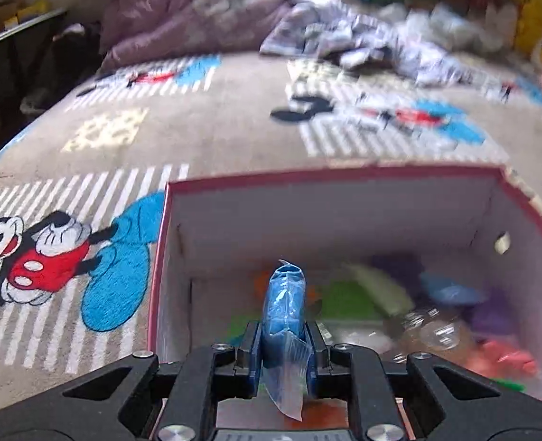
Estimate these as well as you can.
Question: Estimate how far from the lens the open pink box at 331,175 is. Give it in millimeters.
Answer: The camera is 256 mm from the open pink box at 331,175.

Question: Estimate how far from the lens the blue packet at 284,303 is. Give it in millimeters.
Answer: The camera is 135 mm from the blue packet at 284,303.

Question: Estimate how far from the lens the patterned blanket at 60,261 is. Give it in millimeters.
Answer: The camera is 330 mm from the patterned blanket at 60,261.

Question: Estimate how far from the lens point 421,348 is. Give it in millimeters.
Answer: The camera is 224 mm from point 421,348.

Question: Estimate how far from the lens point 102,228 is. Give it in millimeters.
Answer: The camera is 370 mm from point 102,228.

Question: Estimate how far from the lens point 471,81 is. Give it in millimeters.
Answer: The camera is 816 mm from point 471,81.

